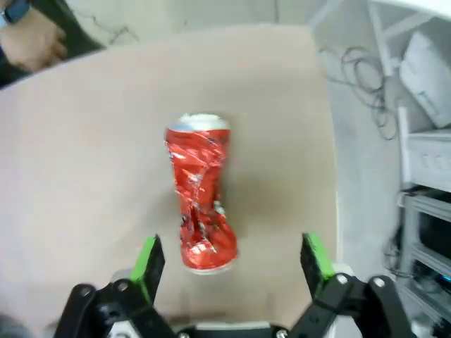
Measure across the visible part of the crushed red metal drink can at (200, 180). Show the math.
Real span ≈ 12.6 cm
Endpoints: (196, 113), (206, 273)
Span in the image = √((206 - 196)² + (273 - 113)²) = 160 px
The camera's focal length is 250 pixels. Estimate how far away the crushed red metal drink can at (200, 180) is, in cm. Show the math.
Distance = focal length · real span / span in the image = 250 · 12.6 / 160 = 19.7 cm
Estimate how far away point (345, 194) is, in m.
1.187
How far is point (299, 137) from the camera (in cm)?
23.7
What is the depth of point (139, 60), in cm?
21.8
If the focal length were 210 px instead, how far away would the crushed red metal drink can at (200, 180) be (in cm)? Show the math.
Distance = focal length · real span / span in the image = 210 · 12.6 / 160 = 16.5 cm
